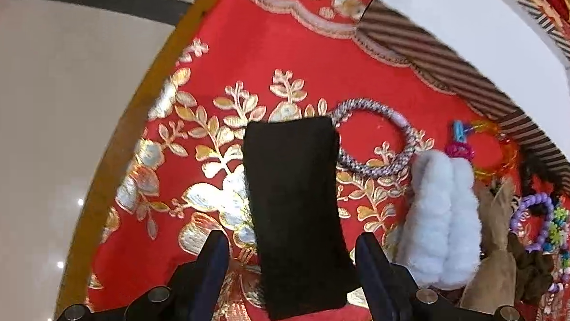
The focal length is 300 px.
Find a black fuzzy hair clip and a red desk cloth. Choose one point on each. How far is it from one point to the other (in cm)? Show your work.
Black fuzzy hair clip: pixel (297, 215), depth ≈ 14.7 cm
Red desk cloth: pixel (218, 56), depth ≈ 17.3 cm
Gap across the image ≈ 10.5 cm
Depth gap = 17.3 − 14.7 = 2.6 cm
Total distance = √(gap across the image² + depth gap²) = √(10.5² + 2.6²) = 10.8 cm
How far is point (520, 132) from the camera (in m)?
0.203
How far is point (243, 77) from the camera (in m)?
0.180
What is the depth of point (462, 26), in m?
0.237
